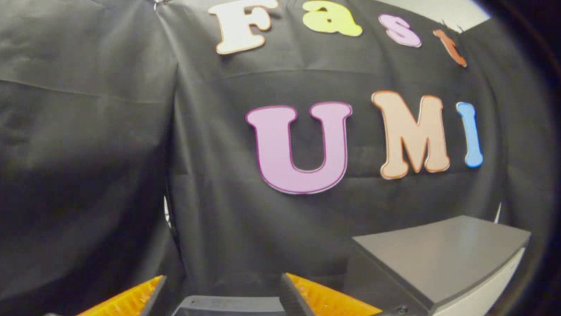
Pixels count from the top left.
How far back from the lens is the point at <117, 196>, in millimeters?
333 millimeters

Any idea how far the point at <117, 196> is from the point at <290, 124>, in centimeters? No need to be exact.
38 centimeters

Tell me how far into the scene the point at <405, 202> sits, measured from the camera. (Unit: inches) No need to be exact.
19 inches

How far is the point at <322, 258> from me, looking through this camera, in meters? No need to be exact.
0.47 meters

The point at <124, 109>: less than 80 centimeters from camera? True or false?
true

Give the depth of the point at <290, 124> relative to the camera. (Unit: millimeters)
475 millimeters

